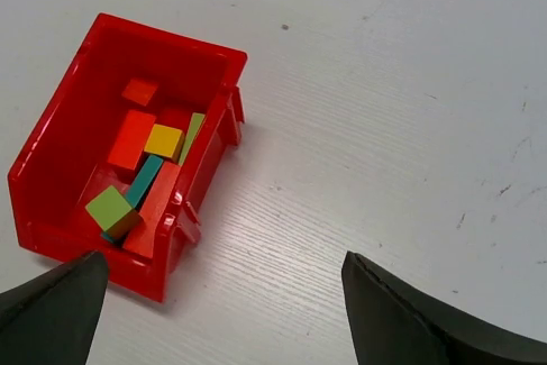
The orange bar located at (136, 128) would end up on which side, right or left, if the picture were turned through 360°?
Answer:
left
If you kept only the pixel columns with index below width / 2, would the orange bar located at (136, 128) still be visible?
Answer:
yes
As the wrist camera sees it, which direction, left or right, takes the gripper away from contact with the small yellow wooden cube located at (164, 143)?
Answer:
right
